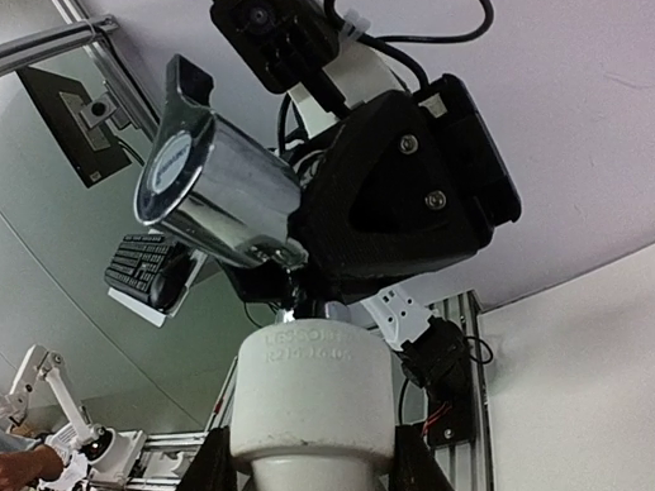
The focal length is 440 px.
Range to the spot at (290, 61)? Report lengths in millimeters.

161 mm.

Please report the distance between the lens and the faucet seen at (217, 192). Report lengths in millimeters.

85 mm.

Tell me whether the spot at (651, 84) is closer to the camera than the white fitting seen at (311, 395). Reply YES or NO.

NO.

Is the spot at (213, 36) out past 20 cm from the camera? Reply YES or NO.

YES.

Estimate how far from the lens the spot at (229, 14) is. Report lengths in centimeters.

15.2 cm.

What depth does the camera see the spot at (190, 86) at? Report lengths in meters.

0.104 m.

